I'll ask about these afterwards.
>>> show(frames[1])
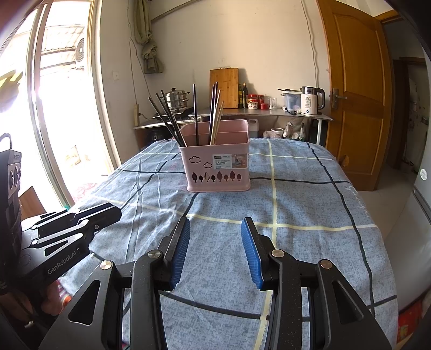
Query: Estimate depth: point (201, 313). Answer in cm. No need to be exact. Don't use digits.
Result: fifteen centimetres
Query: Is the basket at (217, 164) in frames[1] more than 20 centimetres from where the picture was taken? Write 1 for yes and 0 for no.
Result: 1
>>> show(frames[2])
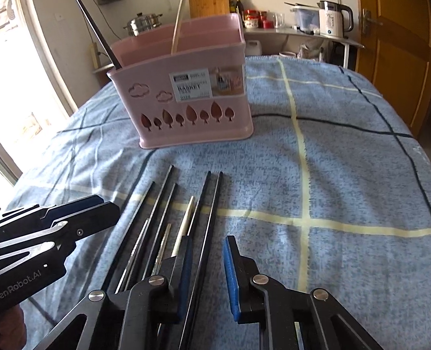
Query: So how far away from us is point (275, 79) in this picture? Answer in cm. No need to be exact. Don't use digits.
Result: thirty-four centimetres
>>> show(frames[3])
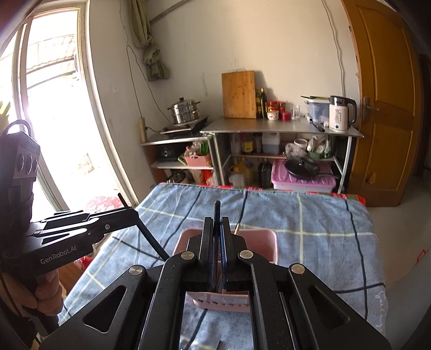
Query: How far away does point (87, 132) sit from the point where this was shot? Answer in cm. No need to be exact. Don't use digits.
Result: two hundred twenty-two centimetres
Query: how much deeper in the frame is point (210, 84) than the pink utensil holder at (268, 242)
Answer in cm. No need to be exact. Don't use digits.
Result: one hundred seventeen centimetres
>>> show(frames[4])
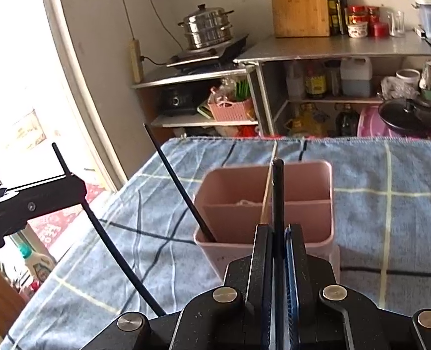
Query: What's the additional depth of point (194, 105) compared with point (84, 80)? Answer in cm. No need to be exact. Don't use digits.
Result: twenty-seven centimetres
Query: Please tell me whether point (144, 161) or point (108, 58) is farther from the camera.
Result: point (144, 161)
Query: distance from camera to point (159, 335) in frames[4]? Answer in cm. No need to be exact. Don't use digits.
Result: seven centimetres
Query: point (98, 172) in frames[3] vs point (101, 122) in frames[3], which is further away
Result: point (98, 172) in frames[3]
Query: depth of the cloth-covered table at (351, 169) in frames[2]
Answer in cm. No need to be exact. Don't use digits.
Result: seventeen centimetres
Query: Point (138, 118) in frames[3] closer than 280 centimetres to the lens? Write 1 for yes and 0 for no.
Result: 1
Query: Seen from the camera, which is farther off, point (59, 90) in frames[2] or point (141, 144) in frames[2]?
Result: point (59, 90) in frames[2]
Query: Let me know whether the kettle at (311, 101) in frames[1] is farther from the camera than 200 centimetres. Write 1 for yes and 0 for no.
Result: 0
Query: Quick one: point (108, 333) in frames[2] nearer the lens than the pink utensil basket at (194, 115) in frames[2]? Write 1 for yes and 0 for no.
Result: 1
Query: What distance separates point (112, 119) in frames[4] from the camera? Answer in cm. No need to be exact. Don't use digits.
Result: one hundred fifty-six centimetres
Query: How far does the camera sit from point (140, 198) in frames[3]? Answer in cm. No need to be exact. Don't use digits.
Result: one hundred fifty-four centimetres
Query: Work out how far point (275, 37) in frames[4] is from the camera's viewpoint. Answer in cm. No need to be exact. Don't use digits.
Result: one hundred fifty-three centimetres
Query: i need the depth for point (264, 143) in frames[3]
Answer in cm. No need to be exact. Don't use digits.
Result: one hundred forty-one centimetres
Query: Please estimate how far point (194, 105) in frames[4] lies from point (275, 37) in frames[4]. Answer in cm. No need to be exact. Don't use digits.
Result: fifty-eight centimetres
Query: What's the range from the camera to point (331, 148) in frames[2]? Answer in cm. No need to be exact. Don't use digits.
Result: nineteen centimetres
